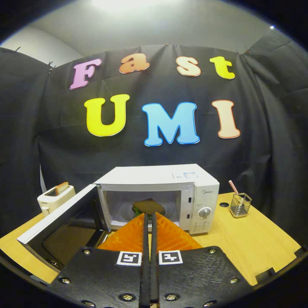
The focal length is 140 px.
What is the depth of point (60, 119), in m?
0.832
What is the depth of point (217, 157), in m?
0.805
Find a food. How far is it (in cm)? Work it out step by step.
Pixel: (148, 207)
Opposite edges: (132, 207), (162, 206)
Span in the image = sqrt((162 - 132)**2 + (207 - 206)**2) = 30 px
True span ~ 12.4 cm
Depth = focal length * true span / span in the image = 140 * 12.4 / 30 = 57.9 cm
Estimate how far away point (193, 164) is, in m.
0.653
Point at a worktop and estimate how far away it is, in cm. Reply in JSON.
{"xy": [249, 239], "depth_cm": 31.5}
